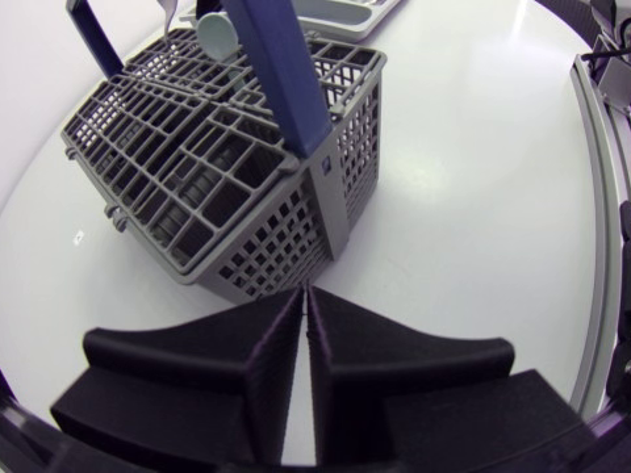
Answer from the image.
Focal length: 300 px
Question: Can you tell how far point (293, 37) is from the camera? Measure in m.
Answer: 0.077m

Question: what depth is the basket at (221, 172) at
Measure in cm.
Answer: 10.9cm

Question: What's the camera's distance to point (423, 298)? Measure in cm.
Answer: 19.6cm

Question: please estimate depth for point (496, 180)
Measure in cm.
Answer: 22.3cm

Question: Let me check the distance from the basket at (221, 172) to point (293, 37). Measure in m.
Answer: 0.057m

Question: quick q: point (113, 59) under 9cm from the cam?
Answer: no

